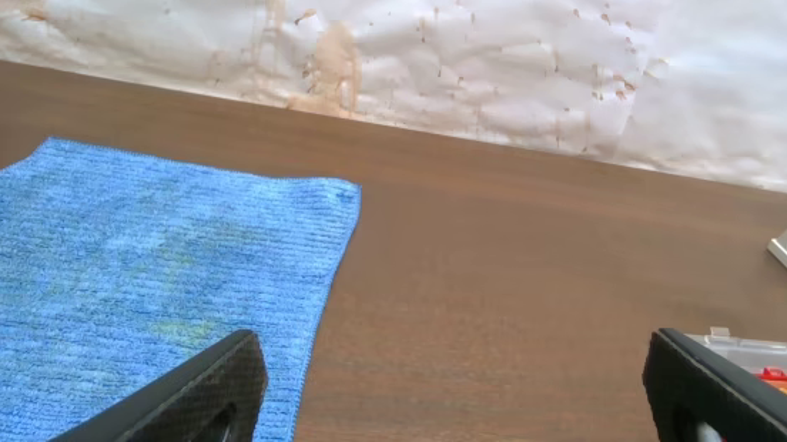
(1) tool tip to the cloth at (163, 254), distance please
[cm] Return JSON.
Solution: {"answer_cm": 30.3}
